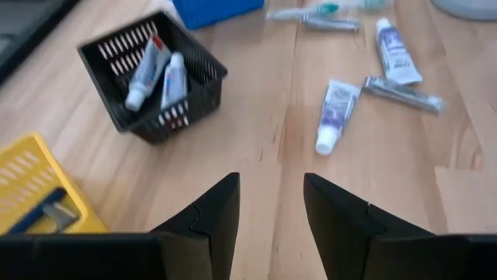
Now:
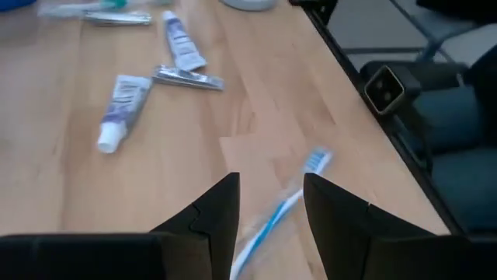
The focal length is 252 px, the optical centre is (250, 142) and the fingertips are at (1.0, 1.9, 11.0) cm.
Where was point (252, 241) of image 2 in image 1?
out of view
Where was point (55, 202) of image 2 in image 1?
[274, 187]
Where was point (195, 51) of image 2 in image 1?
[411, 65]
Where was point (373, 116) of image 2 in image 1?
out of view
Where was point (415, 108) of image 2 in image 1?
out of view
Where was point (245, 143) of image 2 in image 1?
[466, 180]
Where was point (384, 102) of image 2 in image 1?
out of view
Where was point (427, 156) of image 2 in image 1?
out of view
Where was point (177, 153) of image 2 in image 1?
[385, 172]
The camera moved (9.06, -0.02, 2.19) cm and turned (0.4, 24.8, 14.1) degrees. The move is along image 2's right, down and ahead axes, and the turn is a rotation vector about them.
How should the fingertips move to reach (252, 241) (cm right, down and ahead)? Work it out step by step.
In image 1: out of view, so can't triangulate
Depth by eye: about 20.4 cm
Right of the camera = (x - centre x) * depth / focal length = (252 - 250) * 20.4 / 252 = 0.2 cm
Down from the camera = (y - centre y) * depth / focal length = (241 - 142) * 20.4 / 252 = 8.0 cm
From the fingertips = (right, down, depth) - fingertips = (0.2, 8.0, 20.4) - (1.0, 1.9, 11.0) = (-0.8, 6.1, 9.4) cm
Would closing now pinch that exact spot? no
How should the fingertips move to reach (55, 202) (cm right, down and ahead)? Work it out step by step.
In image 1: (274, 187)
Lens distortion: small
Without the rotation = (274, 187) rotated by (-0.4, -24.8, -14.1) degrees = (174, 197)
Parallax in x = 174 - 55 = 119 px
Pixels from centre = 174 - 250 = -76 px
Depth = (focal length * move right - pixels from centre * move ahead) / parallax = (252 * 9.06 - (-76) * 2.19) / 119 = (2283.12 - (-166.44)) / 119 = 2449.56 / 119 = 20.6 cm
Right of the camera: about -16.2 cm
Down from the camera: about 5.0 cm
From the fingertips = (right, down, depth) - fingertips = (-16.2, 5.0, 20.6) - (1.0, 1.9, 11.0) = (-17.2, 3.1, 9.6) cm
Would closing now pinch that exact spot? no
